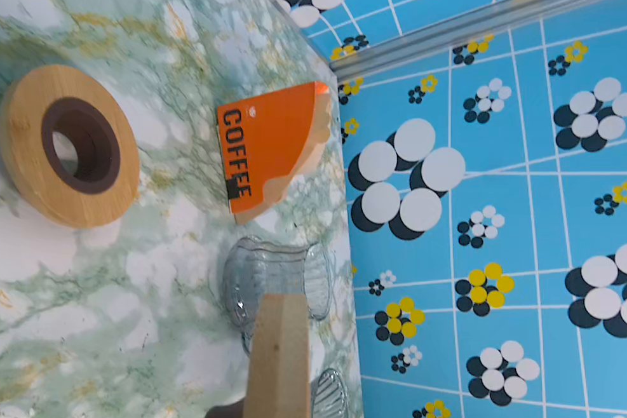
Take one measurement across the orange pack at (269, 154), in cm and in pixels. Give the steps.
Actual size ≈ 11.5 cm
Edge pixels: (224, 166), (328, 140)
Size in the image = √((328 − 224)² + (166 − 140)²) = 107 px
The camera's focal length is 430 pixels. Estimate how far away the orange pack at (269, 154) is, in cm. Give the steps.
Distance from the camera = focal length × actual size / size in the image = 430 × 11.5 / 107 = 46.2 cm
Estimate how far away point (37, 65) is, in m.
0.292
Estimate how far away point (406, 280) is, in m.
0.845
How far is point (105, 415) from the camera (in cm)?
31.5
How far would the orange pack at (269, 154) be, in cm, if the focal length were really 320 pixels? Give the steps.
Distance from the camera = focal length × actual size / size in the image = 320 × 11.5 / 107 = 34.4 cm
